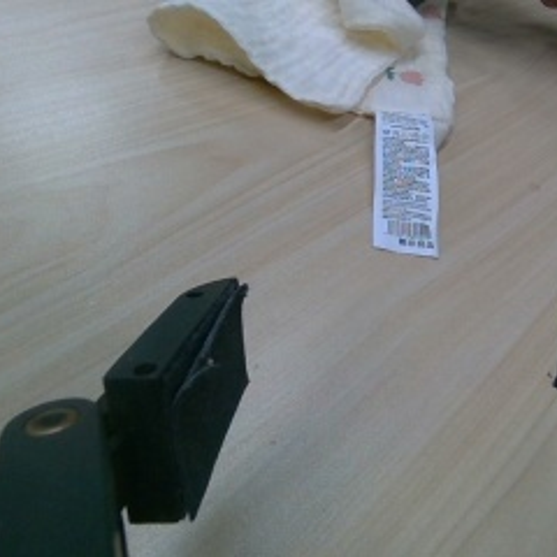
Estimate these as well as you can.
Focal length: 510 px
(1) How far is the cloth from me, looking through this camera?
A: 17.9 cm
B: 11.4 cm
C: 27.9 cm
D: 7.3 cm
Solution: C
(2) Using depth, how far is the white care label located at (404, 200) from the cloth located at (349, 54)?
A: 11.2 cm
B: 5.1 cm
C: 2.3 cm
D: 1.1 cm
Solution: A
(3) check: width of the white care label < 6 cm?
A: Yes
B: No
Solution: A
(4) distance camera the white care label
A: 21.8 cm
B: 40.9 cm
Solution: A
